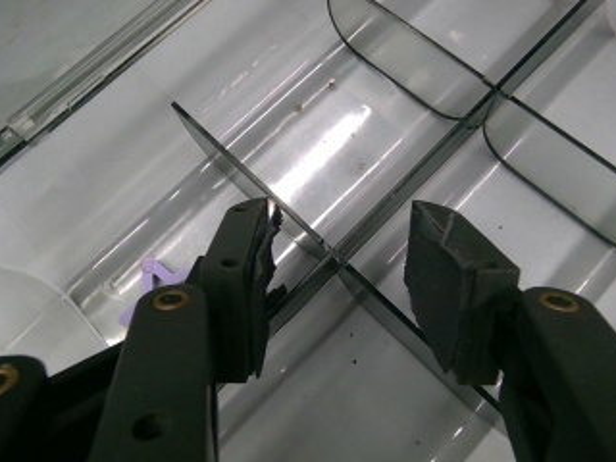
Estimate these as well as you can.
Tell me the distance from the viewpoint to point x=266, y=220. Use a full sentence.
Answer: Point x=266, y=220 has a depth from the camera of 8.4 cm.
which is deeper point x=255, y=47 or point x=376, y=335
Use a full sentence.
Answer: From the camera's viewpoint, the farther of point x=255, y=47 and point x=376, y=335 is point x=255, y=47.
Report the depth value at point x=10, y=101. Use a full sentence.
Answer: In this image, the depth of point x=10, y=101 is roughly 15.0 cm.
Looking at this photo, what's the depth of point x=572, y=245? Use a full sentence.
Answer: The distance between the lens and point x=572, y=245 is 11.5 cm.
